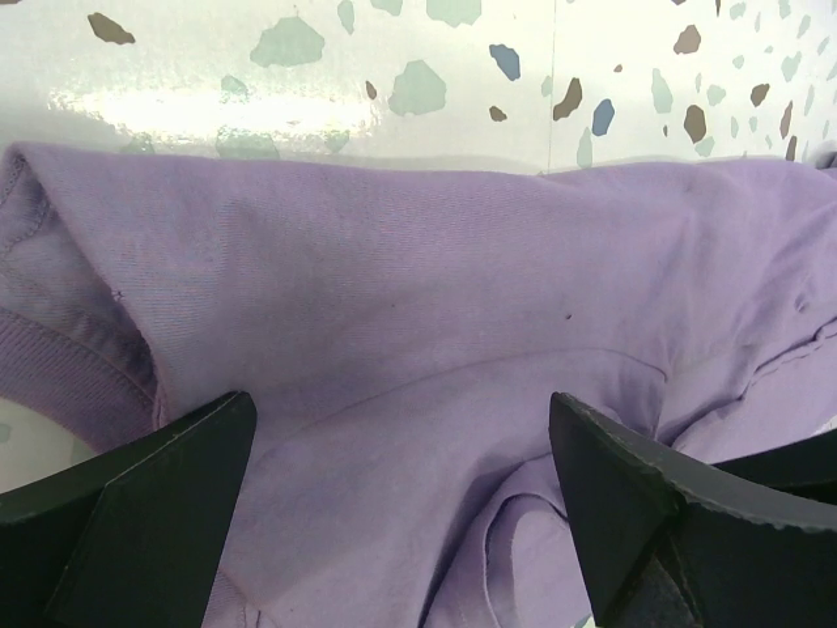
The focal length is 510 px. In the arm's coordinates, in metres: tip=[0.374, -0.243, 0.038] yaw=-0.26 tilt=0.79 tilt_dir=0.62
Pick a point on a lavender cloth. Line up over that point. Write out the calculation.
Lavender cloth: at (402, 317)
Where the gripper would land: (365, 379)
Gap right in the image: about 0.012 m
Gap up in the image: about 0.020 m
Image right, in the arm's axes = (cos(yaw), sin(yaw)) = (cos(-0.26), sin(-0.26)) = (0.966, -0.257)
Image up, in the arm's axes = (-sin(yaw), cos(yaw)) = (0.257, 0.966)
Move = gap right * image right + gap up * image up = 0.012 * (0.966, -0.257) + 0.020 * (0.257, 0.966) = (0.017, 0.016) m
New position = tip + move = (0.374, -0.243) + (0.017, 0.016) = (0.391, -0.227) m
Length of the move = sqrt(0.017^2 + 0.016^2) = 0.023 m
Lined up before moving (within 0.02 m)? 0.023 >= 0.02, so no
